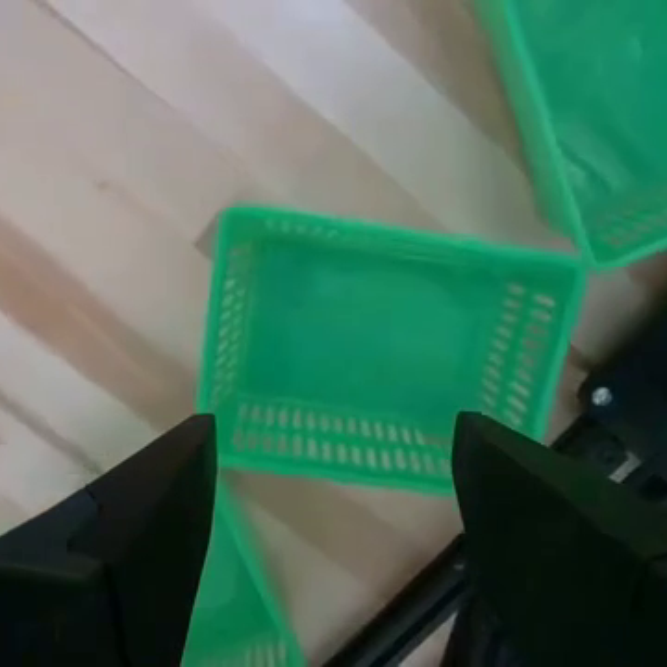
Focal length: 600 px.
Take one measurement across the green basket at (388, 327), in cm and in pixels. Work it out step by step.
True span ≈ 15.6 cm
Edges: (206, 331), (555, 381)
Span in the image = √((555 − 206)² + (381 − 331)²) = 353 px
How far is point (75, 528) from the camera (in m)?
0.064
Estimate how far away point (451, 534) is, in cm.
34.8
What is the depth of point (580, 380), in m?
0.324
